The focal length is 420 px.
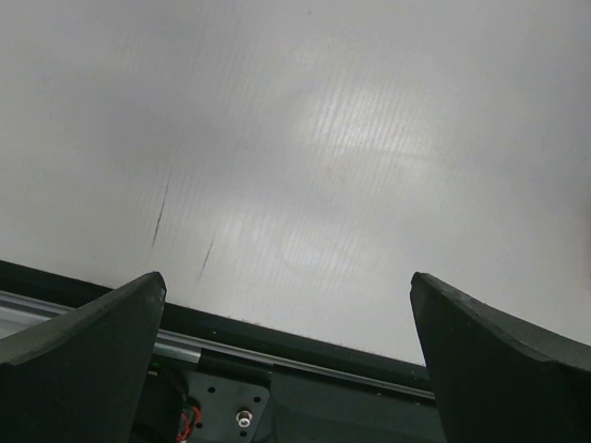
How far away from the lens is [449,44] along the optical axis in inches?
11.04

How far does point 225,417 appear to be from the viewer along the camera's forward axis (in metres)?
0.36

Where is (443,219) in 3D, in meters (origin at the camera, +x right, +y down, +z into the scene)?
(0.113, -0.001, 0.322)

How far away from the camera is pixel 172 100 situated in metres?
0.27

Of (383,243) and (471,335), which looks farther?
(383,243)

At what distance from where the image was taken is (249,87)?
0.908 ft

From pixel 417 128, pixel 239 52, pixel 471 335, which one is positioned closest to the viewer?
pixel 471 335

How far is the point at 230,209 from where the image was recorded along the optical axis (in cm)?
30.3

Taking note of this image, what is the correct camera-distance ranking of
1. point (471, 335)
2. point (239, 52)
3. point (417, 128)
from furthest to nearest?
point (417, 128), point (239, 52), point (471, 335)

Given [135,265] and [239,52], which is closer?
[239,52]

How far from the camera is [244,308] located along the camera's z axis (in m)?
0.33

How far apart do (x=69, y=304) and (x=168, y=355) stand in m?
0.09

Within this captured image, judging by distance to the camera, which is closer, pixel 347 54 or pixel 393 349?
pixel 347 54

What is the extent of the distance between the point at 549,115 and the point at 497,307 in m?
0.16

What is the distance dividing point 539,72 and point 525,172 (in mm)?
71

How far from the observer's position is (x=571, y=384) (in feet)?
0.21

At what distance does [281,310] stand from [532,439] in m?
0.27

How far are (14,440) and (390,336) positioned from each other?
0.32 metres

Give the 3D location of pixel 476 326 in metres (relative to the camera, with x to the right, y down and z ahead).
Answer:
(0.042, 0.025, 0.097)

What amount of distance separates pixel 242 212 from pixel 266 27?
12.3cm

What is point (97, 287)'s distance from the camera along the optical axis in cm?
31.2

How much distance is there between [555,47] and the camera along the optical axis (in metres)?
0.29

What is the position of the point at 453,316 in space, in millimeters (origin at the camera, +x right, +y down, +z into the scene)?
(42, 25, 112)
